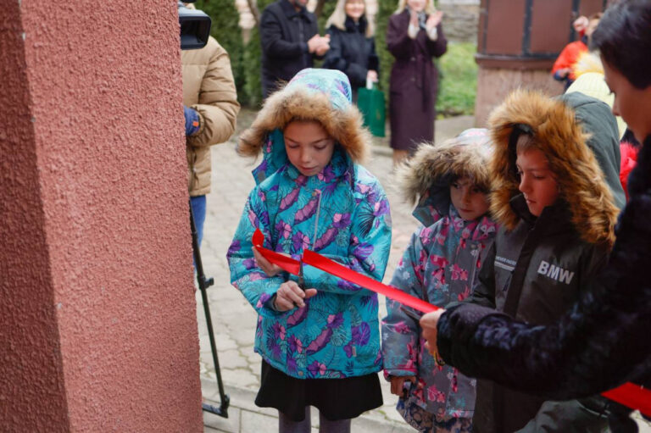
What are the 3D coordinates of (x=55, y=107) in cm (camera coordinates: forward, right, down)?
(173, -67, -27)

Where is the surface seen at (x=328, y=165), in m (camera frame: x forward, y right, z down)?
(2.59, 0.01, -0.19)

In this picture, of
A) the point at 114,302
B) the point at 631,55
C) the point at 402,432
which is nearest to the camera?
the point at 631,55

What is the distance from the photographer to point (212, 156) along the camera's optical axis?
32.0 feet

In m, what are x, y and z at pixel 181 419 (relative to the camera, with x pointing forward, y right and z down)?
(2.49, -0.51, 0.73)

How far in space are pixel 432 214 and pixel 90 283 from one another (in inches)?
51.5

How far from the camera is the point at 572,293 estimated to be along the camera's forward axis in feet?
6.35

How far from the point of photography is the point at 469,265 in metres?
2.52

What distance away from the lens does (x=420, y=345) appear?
2607 millimetres

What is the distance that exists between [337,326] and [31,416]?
1048mm

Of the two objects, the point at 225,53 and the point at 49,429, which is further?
the point at 225,53

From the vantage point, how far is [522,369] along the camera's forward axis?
149 cm

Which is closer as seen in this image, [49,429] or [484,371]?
[484,371]

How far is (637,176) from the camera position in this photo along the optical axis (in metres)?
1.40

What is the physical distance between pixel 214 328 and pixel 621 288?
3.54 metres

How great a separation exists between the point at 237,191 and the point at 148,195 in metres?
5.84

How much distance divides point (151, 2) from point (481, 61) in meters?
8.04

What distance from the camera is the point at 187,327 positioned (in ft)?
7.95

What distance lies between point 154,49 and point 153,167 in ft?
1.16

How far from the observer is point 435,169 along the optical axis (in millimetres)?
2576

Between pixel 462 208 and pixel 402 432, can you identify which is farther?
pixel 402 432

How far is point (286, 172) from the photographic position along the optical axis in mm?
2617

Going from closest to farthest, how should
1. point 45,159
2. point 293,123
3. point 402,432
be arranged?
point 45,159 < point 293,123 < point 402,432
